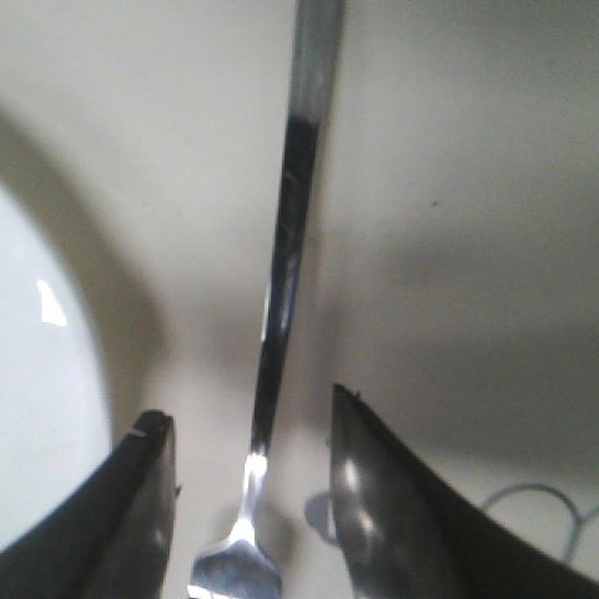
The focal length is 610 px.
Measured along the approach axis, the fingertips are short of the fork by twenty-five millimetres.
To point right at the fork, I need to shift seven millimetres left and fifty-four millimetres down.
